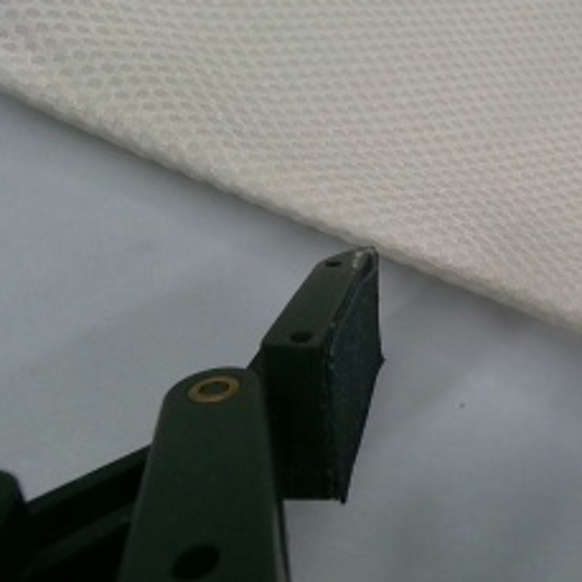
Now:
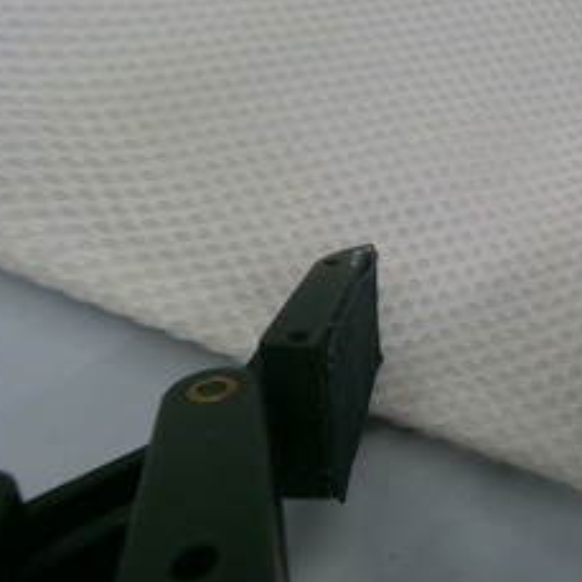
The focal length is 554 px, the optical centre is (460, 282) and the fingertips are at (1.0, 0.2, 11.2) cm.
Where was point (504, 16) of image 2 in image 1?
[519, 4]
